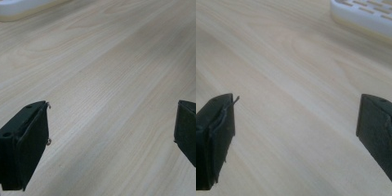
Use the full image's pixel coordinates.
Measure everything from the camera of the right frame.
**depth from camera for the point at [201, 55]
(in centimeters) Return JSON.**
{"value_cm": 28.7}

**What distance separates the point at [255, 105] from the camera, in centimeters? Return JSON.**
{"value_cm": 22.3}

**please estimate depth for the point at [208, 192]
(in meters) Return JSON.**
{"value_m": 0.177}

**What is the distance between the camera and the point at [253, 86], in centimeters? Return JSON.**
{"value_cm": 23.8}

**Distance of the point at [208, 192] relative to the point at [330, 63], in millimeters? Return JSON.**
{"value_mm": 185}

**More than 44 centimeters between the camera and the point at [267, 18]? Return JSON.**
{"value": false}

